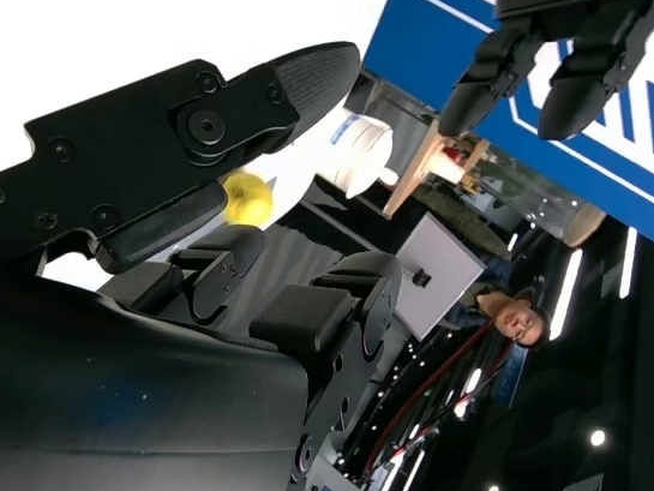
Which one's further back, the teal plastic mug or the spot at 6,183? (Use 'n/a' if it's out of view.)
n/a
Depth reading at the spot at 526,126? I need it in centimetres.
114.3 cm
Where in the image can you see the person? (Use 'n/a' if it's out of view.)
516,313
Does the spot at 601,427 or the fruit sit farther from the camera? (Use 'n/a' if it's out of view.)
the spot at 601,427
